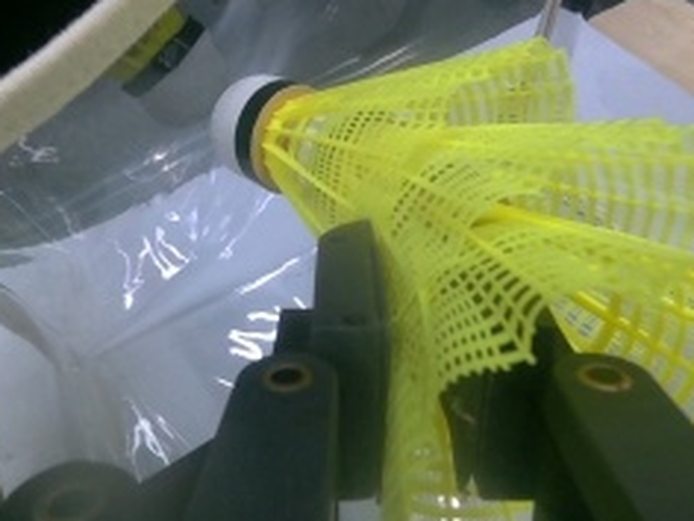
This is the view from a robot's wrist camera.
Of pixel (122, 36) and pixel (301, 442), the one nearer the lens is pixel (301, 442).
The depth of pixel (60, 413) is 26.6 centimetres.
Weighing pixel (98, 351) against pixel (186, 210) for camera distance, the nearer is pixel (98, 351).
